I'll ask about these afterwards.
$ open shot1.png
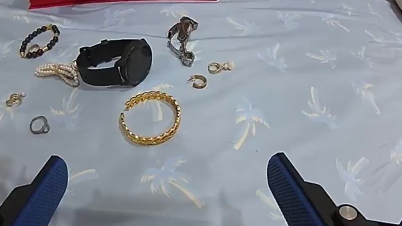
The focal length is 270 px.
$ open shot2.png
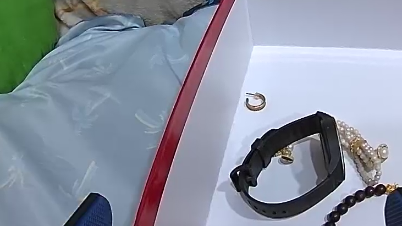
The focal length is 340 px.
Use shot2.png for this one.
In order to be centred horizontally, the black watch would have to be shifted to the left.
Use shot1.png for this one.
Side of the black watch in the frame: left.
